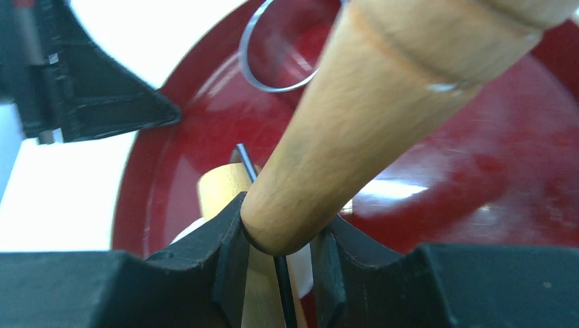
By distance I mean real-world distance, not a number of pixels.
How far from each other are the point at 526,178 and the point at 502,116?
3.1cm

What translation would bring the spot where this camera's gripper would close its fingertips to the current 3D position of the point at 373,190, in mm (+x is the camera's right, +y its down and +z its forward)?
(49, -4, 11)

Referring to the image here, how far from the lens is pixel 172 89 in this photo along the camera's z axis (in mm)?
243

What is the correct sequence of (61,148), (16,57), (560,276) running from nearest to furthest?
(560,276), (16,57), (61,148)

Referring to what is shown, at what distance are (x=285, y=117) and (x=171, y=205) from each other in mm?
119

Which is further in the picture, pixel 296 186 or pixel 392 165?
pixel 392 165

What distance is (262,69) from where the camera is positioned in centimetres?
19.8

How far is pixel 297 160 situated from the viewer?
0.236ft

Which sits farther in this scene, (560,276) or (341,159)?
(341,159)

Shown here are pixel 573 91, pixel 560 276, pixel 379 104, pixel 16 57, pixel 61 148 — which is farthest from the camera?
pixel 61 148

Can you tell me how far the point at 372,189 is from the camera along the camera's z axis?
0.161 metres

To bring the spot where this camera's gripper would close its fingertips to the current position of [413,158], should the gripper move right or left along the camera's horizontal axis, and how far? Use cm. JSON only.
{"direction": "right", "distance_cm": 6.9}

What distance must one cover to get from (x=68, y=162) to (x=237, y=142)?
10.22 inches

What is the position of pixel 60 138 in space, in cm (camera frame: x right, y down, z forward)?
(-14.6, -1.6, 18.8)

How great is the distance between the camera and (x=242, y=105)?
0.224 meters

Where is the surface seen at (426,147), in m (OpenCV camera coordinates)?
(0.072, -0.008, 0.152)

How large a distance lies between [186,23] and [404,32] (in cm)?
29.4

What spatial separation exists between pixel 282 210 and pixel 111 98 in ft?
0.614

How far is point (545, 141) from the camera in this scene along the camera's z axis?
12.8cm

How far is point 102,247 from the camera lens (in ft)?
0.905

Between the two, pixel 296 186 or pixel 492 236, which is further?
pixel 492 236

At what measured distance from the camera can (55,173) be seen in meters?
0.359

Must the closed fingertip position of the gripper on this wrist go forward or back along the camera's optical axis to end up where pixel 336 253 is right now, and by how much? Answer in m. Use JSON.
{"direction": "back", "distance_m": 0.071}

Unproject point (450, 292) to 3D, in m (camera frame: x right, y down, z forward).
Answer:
(0.017, 0.013, 0.031)

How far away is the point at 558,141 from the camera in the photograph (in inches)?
4.94

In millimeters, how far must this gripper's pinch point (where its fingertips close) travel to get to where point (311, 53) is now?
109

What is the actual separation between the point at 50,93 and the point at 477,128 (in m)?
0.241
